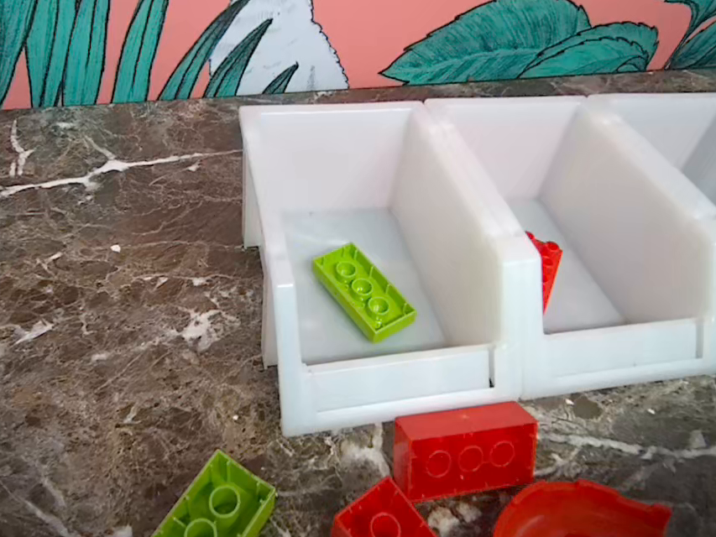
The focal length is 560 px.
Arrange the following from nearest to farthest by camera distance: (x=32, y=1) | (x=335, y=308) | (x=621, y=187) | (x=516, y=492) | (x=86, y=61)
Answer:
(x=516, y=492) → (x=335, y=308) → (x=621, y=187) → (x=32, y=1) → (x=86, y=61)

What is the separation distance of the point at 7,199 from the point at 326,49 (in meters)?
0.31

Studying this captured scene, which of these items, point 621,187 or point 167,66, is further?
point 167,66

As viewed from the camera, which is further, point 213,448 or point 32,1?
point 32,1

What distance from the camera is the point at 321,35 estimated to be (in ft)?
1.75

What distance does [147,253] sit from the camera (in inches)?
13.95

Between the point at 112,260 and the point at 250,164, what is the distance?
0.380ft

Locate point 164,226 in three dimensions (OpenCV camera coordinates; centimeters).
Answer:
(-13.2, -2.7, 37.2)

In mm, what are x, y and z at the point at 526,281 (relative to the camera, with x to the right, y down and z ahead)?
(80, 5, 283)

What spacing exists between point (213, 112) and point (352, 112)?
6.84 inches

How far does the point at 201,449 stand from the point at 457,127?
24.8 centimetres

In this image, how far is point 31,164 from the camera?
394 mm

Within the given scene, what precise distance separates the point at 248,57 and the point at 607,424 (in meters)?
0.41

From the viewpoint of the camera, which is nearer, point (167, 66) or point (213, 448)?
point (213, 448)

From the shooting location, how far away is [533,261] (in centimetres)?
28.3

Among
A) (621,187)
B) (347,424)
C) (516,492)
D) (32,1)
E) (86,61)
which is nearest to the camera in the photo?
(347,424)

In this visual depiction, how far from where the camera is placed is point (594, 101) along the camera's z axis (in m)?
0.41

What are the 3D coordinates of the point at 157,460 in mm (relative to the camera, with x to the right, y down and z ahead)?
(-98, 86, 266)

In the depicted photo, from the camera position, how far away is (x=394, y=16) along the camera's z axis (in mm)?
546

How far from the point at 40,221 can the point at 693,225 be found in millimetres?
392

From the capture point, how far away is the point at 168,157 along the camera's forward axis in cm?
42.4

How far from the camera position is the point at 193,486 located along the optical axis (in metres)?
0.24

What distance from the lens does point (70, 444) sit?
0.862 feet
